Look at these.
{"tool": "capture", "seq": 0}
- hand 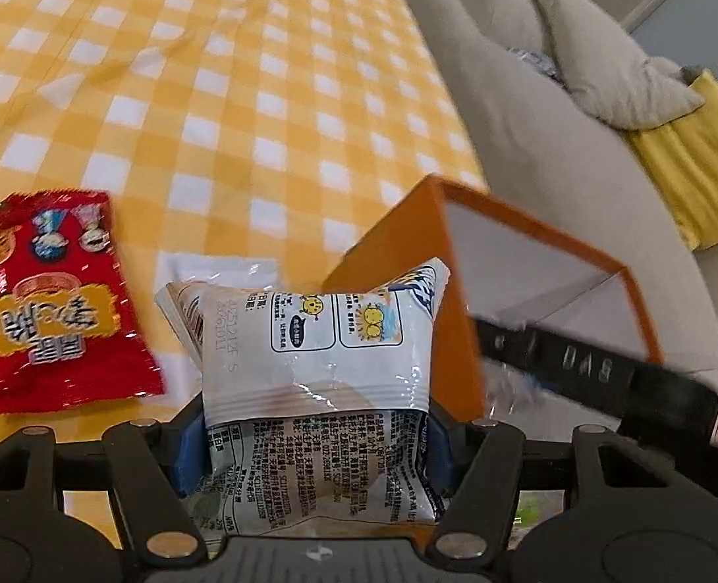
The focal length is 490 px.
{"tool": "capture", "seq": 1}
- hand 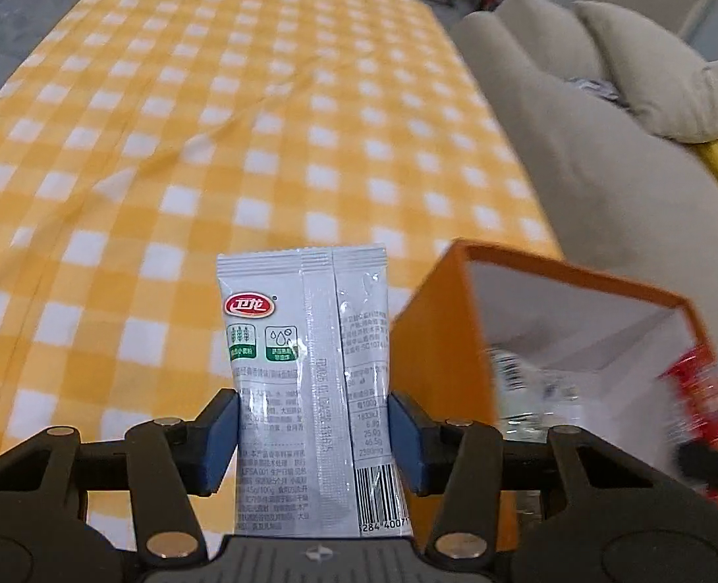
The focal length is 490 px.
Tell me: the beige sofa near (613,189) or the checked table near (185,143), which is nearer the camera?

checked table

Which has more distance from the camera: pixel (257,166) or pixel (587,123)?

pixel (587,123)

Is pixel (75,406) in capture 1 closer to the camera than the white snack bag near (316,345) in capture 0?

no

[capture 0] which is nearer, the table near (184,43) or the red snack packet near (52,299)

red snack packet

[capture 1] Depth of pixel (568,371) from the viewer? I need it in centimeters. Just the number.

37.6

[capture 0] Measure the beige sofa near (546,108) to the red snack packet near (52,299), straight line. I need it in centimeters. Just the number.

87.4

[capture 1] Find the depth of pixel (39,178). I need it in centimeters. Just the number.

31.8

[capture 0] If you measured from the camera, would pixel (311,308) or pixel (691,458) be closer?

pixel (311,308)

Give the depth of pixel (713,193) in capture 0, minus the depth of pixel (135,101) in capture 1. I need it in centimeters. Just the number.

50.0

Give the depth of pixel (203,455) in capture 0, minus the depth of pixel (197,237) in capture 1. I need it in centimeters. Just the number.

-22.2

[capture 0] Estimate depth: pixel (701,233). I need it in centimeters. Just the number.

93.6

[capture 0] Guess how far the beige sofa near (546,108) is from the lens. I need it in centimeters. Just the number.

82.8

